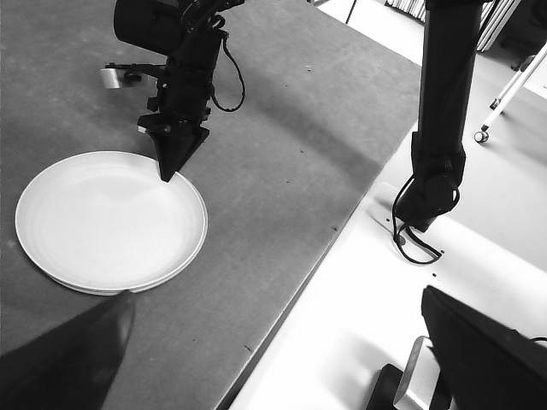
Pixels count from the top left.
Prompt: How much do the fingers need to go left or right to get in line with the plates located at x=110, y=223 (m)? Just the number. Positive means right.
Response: -0.211

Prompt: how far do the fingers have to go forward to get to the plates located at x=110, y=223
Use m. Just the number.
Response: 0.341

